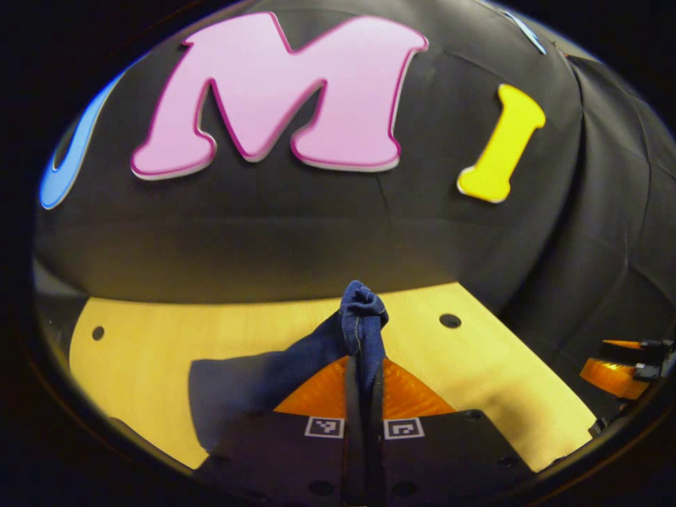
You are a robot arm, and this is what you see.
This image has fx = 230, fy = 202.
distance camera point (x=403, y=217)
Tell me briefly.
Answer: 33.2cm.
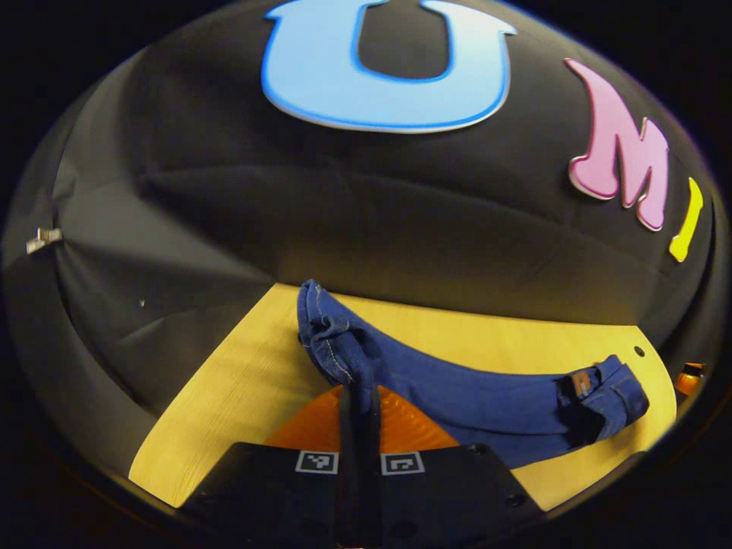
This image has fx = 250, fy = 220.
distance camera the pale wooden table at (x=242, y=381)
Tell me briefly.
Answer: 32.0cm.
